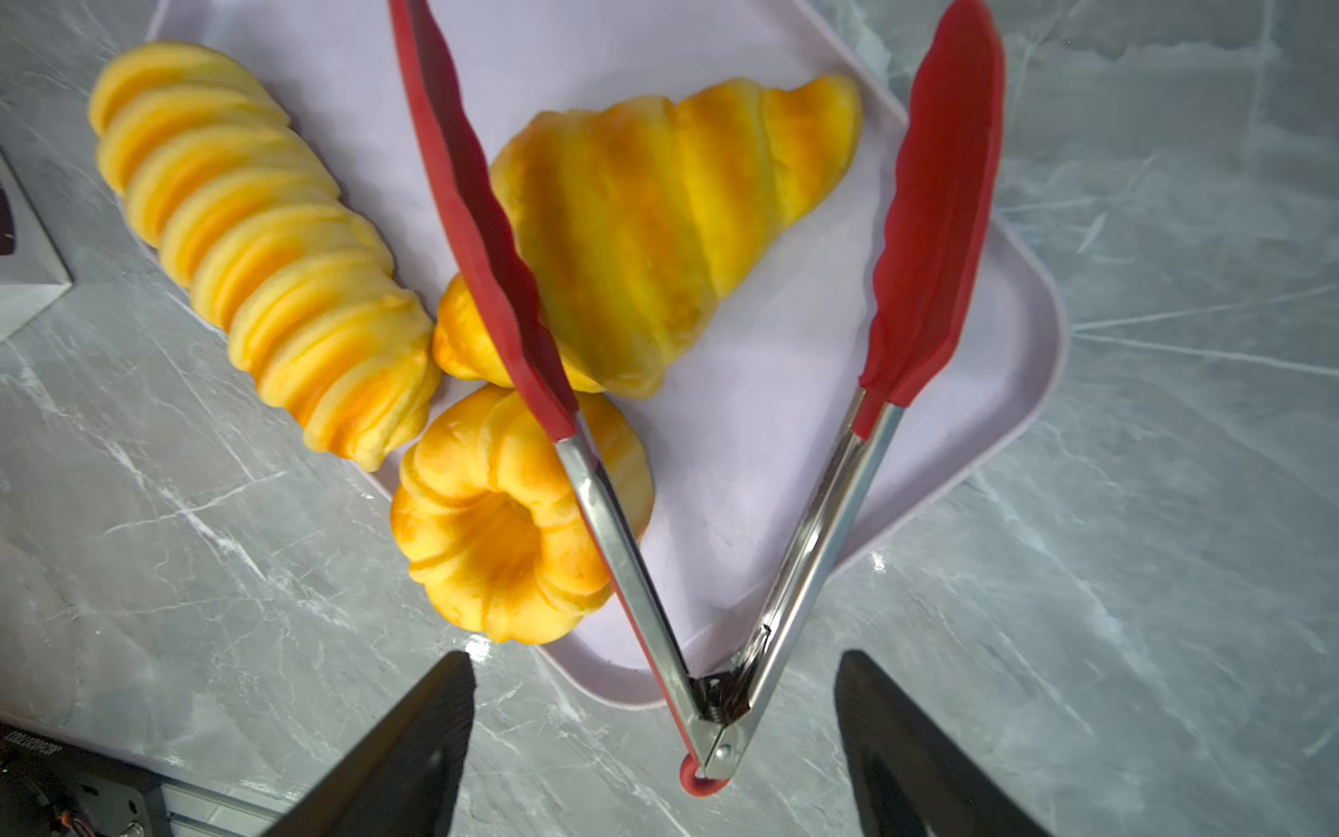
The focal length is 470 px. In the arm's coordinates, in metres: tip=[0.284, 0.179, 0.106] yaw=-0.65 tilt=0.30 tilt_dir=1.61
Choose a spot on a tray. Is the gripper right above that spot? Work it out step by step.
Tray: at (736, 428)
Spot straight below the gripper: (704, 490)
Gap right in the image ≈ 0.011 m
Gap up in the image ≈ 0.025 m
Image right, in the arm's axes = (cos(yaw), sin(yaw)) = (cos(-0.65), sin(-0.65)) = (0.796, -0.605)
Image up, in the arm's axes = (-sin(yaw), cos(yaw)) = (0.605, 0.796)
Move = gap right × image right + gap up × image up = 0.011 × (0.796, -0.605) + 0.025 × (0.605, 0.796) = (0.024, 0.013) m
Target = tip + move = (0.284, 0.179) + (0.024, 0.013) = (0.308, 0.192) m
Distance to move = √(0.024² + 0.013²) = 0.027 m
Lined up (within 0.02 m)? 0.027 ≥ 0.02, so no
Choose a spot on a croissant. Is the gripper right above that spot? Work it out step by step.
Croissant: at (220, 181)
Spot straight below the gripper: (704, 490)
Gap right in the image ≈ -0.151 m
Gap up in the image ≈ 0.101 m
Image right, in the arm's axes = (cos(yaw), sin(yaw)) = (cos(-0.65), sin(-0.65)) = (0.796, -0.605)
Image up, in the arm's axes = (-sin(yaw), cos(yaw)) = (0.605, 0.796)
Move = gap right × image right + gap up × image up = -0.151 × (0.796, -0.605) + 0.101 × (0.605, 0.796) = (-0.059, 0.172) m
Target = tip + move = (0.284, 0.179) + (-0.059, 0.172) = (0.225, 0.351) m
Distance to move = √((-0.059)² + 0.172²) = 0.182 m
Lined up (within 0.02 m)? 0.182 ≥ 0.02, so no
